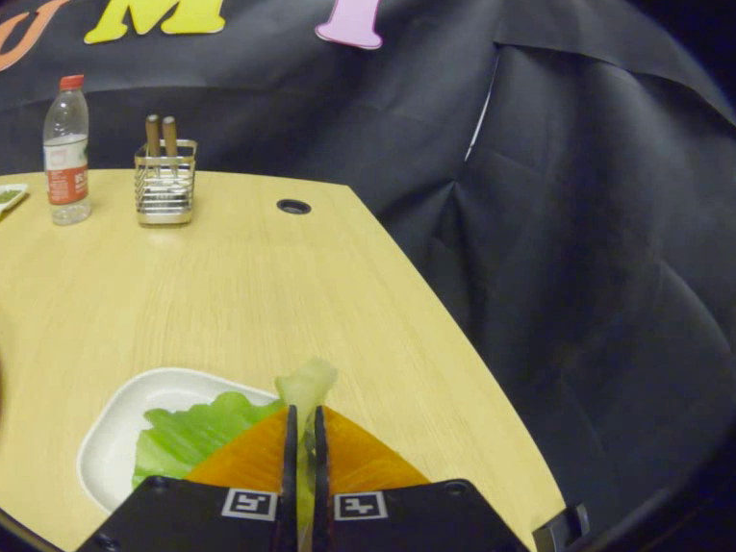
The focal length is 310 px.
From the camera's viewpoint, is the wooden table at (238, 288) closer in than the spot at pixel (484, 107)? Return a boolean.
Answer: True
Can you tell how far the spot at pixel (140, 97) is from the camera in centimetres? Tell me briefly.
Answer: Looks like 43.0 centimeters.
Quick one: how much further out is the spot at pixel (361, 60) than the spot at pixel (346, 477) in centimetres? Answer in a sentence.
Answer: It's 48.9 centimeters deeper.
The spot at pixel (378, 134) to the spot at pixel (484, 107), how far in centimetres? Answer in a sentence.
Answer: My estimate is 33.4 centimeters.
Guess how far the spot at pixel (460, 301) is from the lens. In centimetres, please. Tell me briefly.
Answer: Roughly 81.9 centimeters.
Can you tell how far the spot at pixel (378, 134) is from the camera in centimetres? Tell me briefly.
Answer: About 71.2 centimeters.
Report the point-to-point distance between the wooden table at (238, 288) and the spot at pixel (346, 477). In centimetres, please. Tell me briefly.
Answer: Somewhere around 24.8 centimeters.
